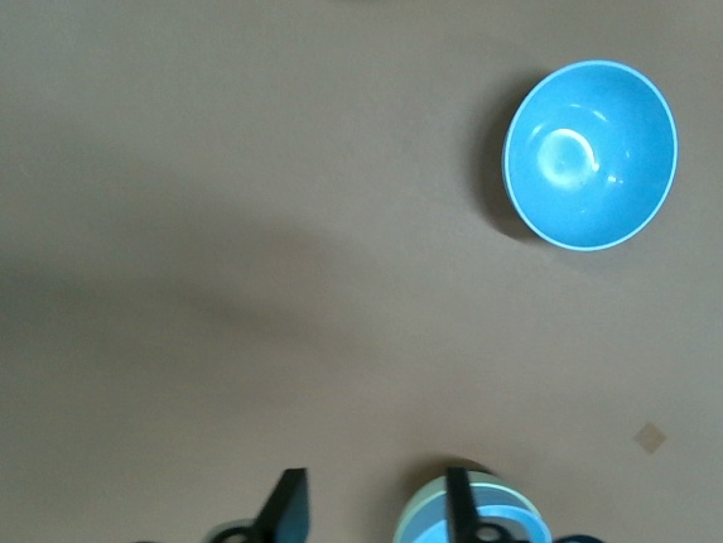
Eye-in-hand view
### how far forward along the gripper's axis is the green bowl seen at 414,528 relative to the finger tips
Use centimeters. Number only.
22.6

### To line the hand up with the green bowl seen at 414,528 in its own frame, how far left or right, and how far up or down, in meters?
right: 0.015, down: 0.139

